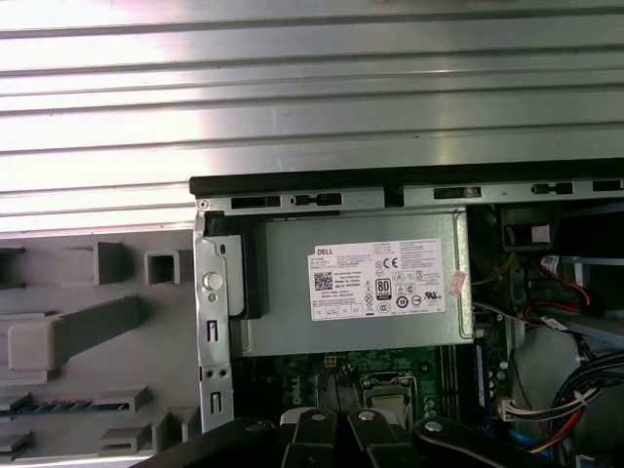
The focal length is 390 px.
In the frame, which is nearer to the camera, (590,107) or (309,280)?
(309,280)

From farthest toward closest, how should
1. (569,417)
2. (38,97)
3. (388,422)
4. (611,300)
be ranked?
(38,97) → (569,417) → (611,300) → (388,422)

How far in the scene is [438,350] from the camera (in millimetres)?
361

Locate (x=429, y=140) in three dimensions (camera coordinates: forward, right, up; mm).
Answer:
(385, 119, 98)

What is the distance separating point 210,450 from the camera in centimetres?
9.0

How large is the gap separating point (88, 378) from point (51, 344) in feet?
0.53

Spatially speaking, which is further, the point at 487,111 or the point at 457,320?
the point at 487,111

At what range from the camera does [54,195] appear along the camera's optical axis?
0.38m

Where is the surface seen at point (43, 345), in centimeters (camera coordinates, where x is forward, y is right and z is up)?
(22.9, -16.0, -6.4)

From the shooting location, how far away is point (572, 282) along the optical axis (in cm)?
31.3

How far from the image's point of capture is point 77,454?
363 millimetres

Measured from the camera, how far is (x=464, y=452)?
9.3cm

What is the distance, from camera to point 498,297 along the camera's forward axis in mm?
369

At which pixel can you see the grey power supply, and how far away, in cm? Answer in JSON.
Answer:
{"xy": [284, 312], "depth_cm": 21.9}

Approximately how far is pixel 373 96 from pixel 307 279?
0.796 ft

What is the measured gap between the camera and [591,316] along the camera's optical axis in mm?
289

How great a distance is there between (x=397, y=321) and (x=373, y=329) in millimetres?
14

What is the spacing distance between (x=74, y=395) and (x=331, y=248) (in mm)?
311
